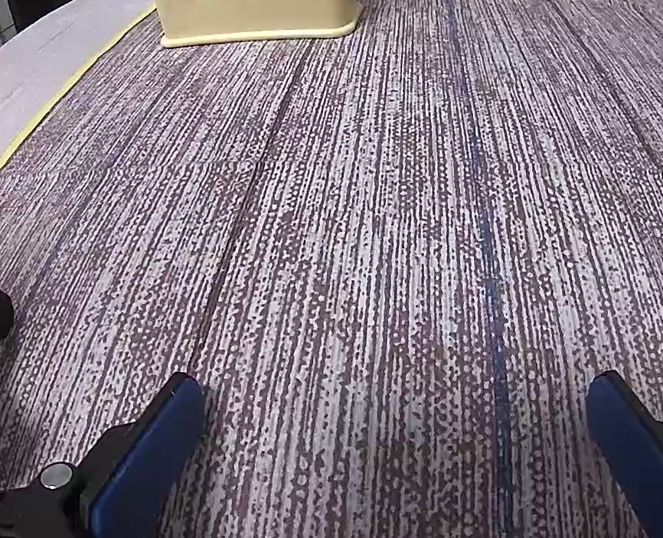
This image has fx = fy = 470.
the purple-brown striped cloth at pixel (432, 204) distance to camera (m) = 0.159
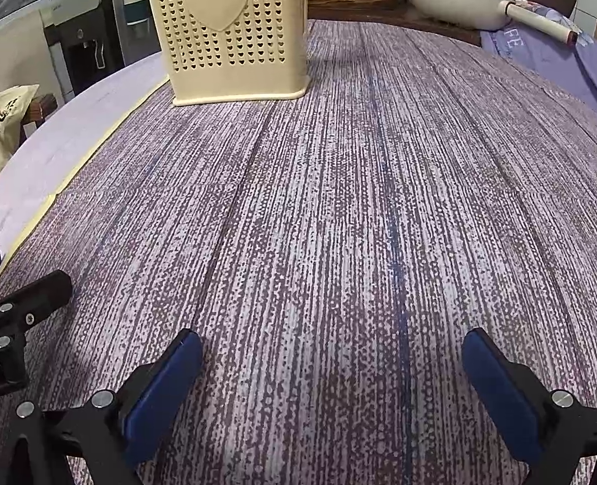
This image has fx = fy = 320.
pixel (272, 471) distance to camera (m) = 0.086
